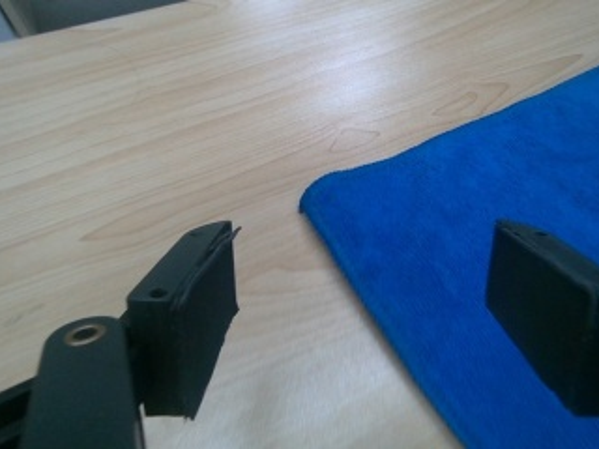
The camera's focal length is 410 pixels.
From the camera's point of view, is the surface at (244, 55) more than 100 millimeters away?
Yes
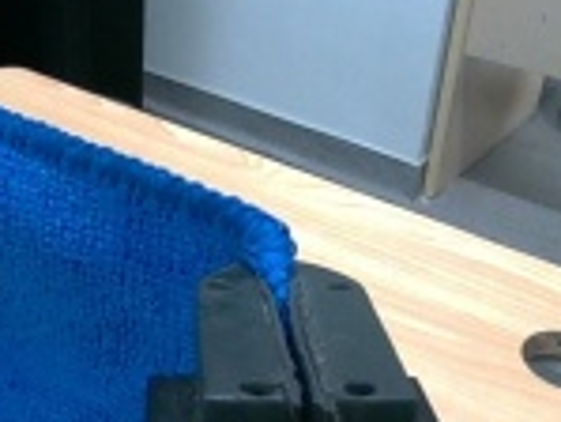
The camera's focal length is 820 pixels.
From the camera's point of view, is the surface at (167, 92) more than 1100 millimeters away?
Yes
